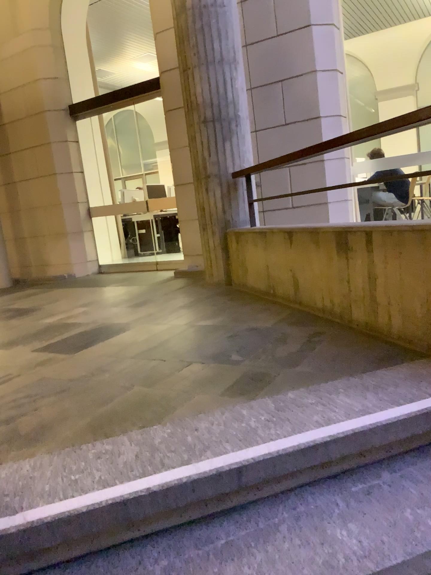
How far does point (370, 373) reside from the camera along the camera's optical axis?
5.89 feet

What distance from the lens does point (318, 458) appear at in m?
1.37

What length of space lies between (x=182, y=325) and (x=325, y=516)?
5.68 feet

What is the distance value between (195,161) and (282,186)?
0.89 m

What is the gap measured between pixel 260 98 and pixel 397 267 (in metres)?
3.06

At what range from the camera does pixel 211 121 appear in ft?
12.8

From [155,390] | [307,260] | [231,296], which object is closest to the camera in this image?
[155,390]

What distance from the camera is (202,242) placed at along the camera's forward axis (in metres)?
4.28

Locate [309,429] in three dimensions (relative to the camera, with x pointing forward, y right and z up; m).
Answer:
(1.40, 0.28, -0.43)

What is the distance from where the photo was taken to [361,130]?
2146 mm

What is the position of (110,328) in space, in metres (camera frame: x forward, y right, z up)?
(3.04, -0.66, -0.30)

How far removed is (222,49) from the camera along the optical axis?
379 cm

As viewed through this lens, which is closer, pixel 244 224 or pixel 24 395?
pixel 24 395

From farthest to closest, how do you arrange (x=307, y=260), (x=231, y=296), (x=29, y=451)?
(x=231, y=296)
(x=307, y=260)
(x=29, y=451)

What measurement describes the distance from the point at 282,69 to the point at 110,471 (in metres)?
4.07

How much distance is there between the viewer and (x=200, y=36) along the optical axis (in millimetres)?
3809

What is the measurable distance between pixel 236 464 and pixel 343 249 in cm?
142

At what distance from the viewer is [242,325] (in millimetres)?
2709

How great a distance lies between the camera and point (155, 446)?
1.41m

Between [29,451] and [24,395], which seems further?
[24,395]

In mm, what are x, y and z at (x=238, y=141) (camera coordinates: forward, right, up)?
(3896, 191, 1137)

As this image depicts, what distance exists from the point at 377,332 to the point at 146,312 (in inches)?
66.7

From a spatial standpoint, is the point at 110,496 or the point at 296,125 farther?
the point at 296,125
